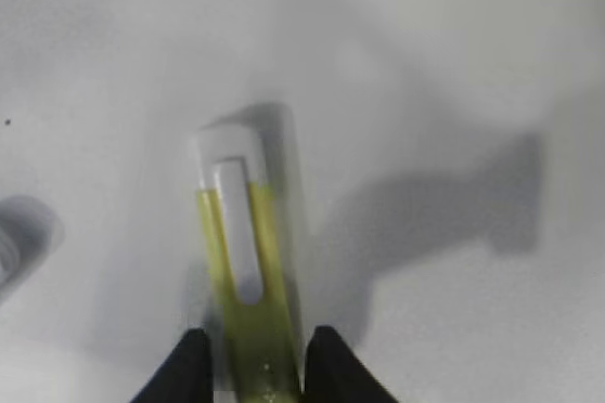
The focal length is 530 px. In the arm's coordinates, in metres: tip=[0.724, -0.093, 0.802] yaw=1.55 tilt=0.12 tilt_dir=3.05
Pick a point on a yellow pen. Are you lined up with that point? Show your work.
Yellow pen: pixel (255, 350)
Going straight down, the gripper lands at: (254, 343)
Error right in the image ~ 0.000 m
Error up in the image ~ 0.001 m
Image right, in the arm's axes = (cos(yaw), sin(yaw)) = (cos(1.55), sin(1.55)) = (0.021, 1.000)
Image up, in the arm's axes = (-sin(yaw), cos(yaw)) = (-1.000, 0.021)
Move = error right * image right + error up * image up = 0.000 * (0.021, 1.000) + 0.001 * (-1.000, 0.021) = (-0.001, 0.000) m
New position = tip + move = (0.724, -0.093) + (-0.001, 0.000) = (0.723, -0.093) m
Distance to move = sqrt((-0.001)**2 + 0.000**2) = 0.001 m
Lined up (within 0.02 m)? 0.001 < 0.02, so yes
